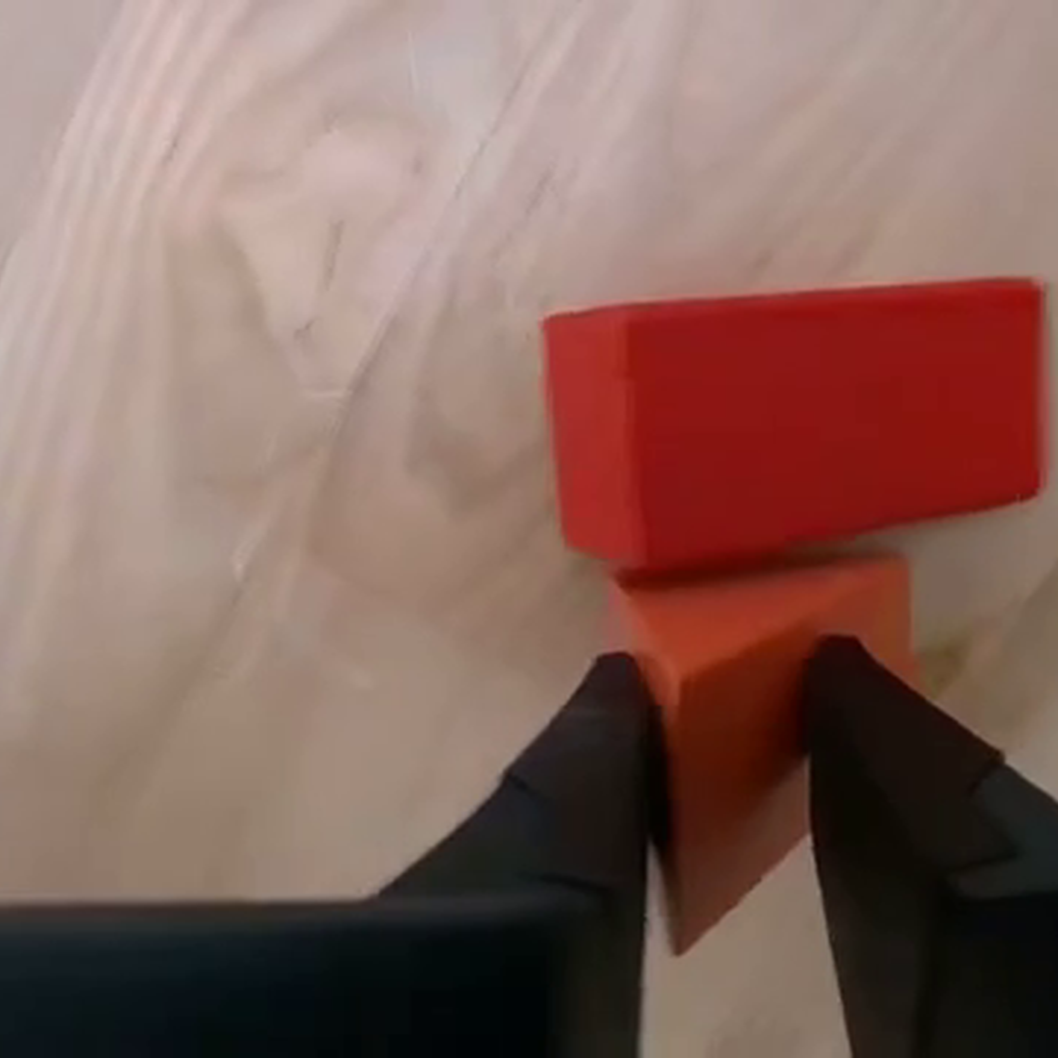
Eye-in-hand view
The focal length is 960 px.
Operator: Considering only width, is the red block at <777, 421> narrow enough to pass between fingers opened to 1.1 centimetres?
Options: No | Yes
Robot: No
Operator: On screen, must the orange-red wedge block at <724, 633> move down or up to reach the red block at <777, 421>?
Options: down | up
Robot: up
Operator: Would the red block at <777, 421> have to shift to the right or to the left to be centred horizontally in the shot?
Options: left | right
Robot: left
